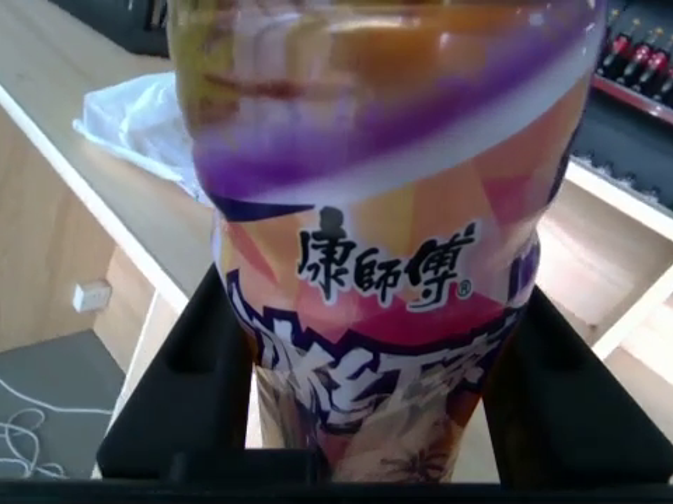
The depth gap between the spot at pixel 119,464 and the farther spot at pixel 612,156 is 172.9 cm.
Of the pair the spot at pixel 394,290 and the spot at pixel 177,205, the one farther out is the spot at pixel 177,205.
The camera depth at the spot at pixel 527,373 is 8.1 cm.
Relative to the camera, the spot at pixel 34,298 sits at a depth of 119.9 cm.
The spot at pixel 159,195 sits 42.5 cm from the camera.
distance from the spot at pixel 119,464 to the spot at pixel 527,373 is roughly 6.7 cm
